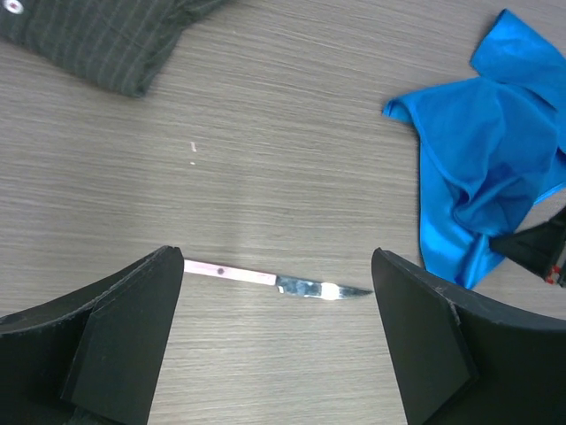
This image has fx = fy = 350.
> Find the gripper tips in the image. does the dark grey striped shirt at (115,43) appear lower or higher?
The dark grey striped shirt at (115,43) is higher in the image.
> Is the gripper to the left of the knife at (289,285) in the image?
Yes
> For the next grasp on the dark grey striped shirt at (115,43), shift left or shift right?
The answer is left.
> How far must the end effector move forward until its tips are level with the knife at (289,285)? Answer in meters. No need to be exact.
The knife at (289,285): 0.10 m.
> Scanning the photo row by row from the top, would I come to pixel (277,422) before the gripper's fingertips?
No.
